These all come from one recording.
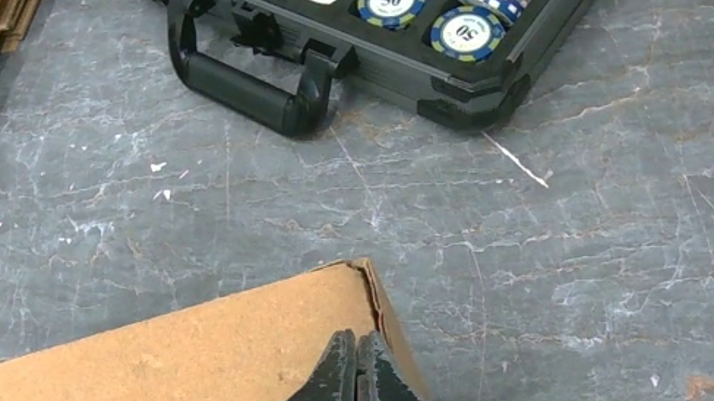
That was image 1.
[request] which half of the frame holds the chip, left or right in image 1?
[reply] Right
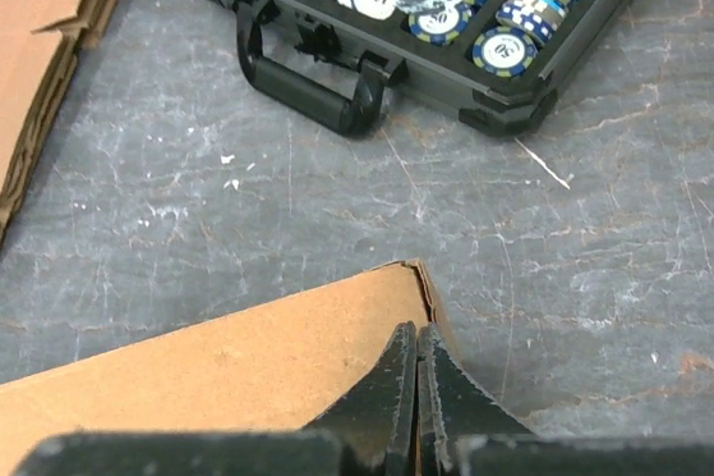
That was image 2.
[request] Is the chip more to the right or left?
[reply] Right
